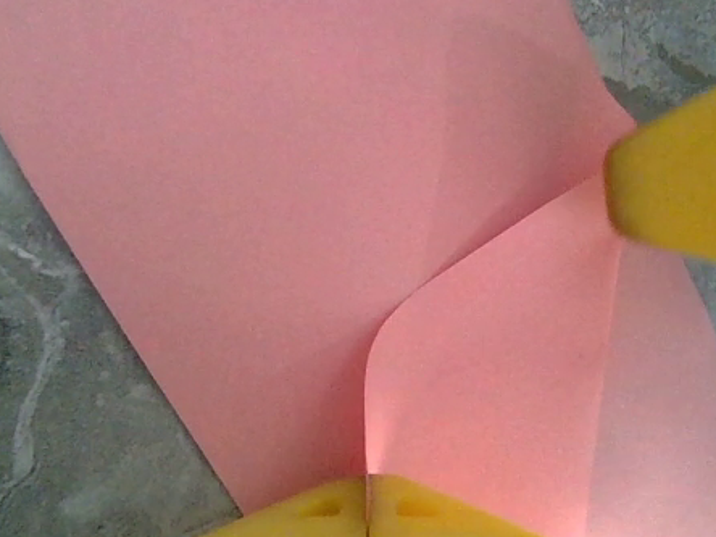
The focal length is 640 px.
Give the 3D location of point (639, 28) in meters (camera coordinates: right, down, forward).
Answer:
(0.057, -0.049, 0.129)

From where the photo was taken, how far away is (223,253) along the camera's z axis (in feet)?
0.288

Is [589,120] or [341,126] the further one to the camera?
[589,120]

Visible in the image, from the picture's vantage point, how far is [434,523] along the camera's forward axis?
0.243ft

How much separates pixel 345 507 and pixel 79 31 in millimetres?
70

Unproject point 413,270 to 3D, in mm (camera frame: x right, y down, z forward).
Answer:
(9, 0, 101)

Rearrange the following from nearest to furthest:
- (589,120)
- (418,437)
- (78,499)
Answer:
1. (78,499)
2. (418,437)
3. (589,120)

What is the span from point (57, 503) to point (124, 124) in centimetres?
4.9

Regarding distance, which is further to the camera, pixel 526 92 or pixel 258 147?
pixel 526 92

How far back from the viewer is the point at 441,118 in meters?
0.106

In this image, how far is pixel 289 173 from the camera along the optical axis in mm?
93

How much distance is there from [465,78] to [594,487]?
7.8cm

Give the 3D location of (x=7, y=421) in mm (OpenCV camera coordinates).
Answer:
(-42, 18, 75)

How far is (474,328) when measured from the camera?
10.5 centimetres

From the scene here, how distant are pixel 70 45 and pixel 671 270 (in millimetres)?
115

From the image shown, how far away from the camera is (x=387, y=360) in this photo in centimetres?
9.7

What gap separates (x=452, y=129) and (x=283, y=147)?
0.100ft

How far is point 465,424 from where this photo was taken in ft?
0.338

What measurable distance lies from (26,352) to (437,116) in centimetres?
7.0

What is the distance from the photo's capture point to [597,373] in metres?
0.117

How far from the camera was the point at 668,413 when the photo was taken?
126 mm

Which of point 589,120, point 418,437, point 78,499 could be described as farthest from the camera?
point 589,120

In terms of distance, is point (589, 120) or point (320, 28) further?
point (589, 120)
